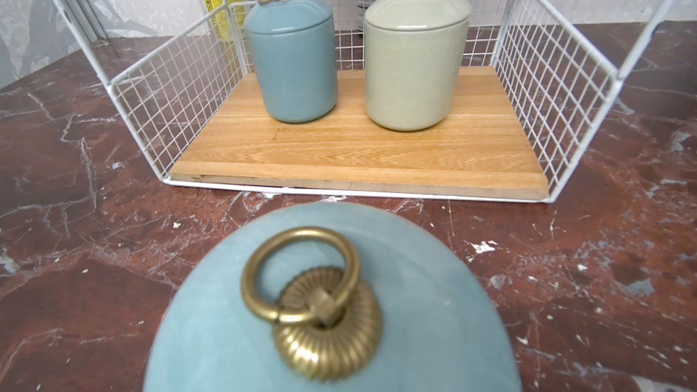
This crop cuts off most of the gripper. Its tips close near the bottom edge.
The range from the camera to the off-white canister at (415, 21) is 19.0 cm.
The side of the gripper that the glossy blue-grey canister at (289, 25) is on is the left.
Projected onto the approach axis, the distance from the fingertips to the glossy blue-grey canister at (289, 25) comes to 19.4 cm.
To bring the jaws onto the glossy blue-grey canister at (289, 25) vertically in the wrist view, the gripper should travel 11.5 cm up.
